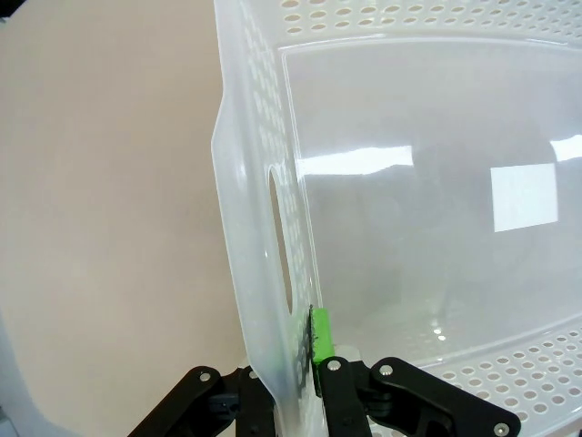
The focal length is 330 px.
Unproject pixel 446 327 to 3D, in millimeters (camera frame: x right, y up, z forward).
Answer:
(99, -66, 187)

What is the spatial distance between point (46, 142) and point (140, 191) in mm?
139

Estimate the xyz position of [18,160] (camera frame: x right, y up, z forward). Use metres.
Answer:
(-0.299, 0.069, 0.270)

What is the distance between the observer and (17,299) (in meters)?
0.293

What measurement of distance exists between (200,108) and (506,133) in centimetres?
20.4

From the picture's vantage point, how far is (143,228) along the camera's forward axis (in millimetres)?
235

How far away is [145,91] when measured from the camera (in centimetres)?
22.5

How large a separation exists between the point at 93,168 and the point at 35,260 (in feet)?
0.454

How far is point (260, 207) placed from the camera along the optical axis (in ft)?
0.307

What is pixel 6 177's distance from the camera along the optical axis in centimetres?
27.9

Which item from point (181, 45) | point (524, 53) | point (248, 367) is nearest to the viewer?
point (248, 367)

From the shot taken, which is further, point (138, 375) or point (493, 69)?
point (138, 375)

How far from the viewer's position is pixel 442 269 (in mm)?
184

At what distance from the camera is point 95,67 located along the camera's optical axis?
234 millimetres

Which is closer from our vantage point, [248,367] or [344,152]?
[248,367]

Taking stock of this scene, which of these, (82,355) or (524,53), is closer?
(524,53)

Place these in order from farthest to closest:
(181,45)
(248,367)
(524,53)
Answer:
(181,45)
(524,53)
(248,367)

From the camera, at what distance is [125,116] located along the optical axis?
231mm

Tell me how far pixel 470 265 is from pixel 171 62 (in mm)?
252

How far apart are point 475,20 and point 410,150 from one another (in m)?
0.095

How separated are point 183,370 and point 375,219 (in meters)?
0.190

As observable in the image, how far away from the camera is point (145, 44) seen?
8.71 inches

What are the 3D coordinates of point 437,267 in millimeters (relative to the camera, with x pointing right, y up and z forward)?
(89, -27, 184)
